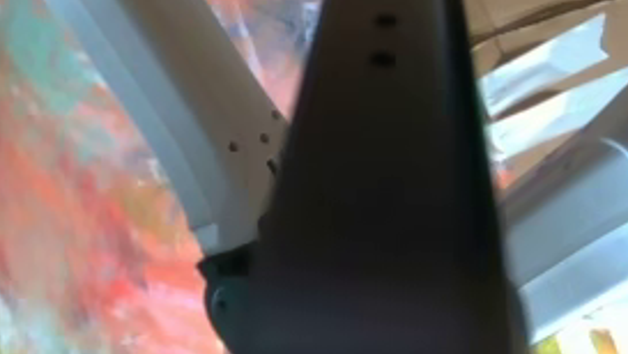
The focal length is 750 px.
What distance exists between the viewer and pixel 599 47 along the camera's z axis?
82.2cm

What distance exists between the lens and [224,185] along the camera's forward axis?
0.350 meters

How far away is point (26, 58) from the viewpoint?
4.178 feet

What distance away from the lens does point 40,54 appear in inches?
49.49

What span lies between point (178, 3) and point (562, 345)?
2.889 feet

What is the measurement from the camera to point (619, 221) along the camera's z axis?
0.845 ft

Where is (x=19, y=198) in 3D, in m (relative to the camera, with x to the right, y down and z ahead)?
(-0.551, 0.040, 1.445)

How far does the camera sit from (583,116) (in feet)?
2.844

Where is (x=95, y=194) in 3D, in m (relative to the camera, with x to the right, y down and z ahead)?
(-0.386, 0.030, 1.360)

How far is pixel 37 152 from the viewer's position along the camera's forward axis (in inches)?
53.92

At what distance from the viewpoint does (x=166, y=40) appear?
0.344m

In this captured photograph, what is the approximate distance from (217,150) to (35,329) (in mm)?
1421

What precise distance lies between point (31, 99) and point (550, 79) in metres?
0.887

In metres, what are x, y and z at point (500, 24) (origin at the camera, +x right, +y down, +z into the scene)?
(0.220, -0.180, 0.863)

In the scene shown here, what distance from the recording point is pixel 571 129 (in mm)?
882
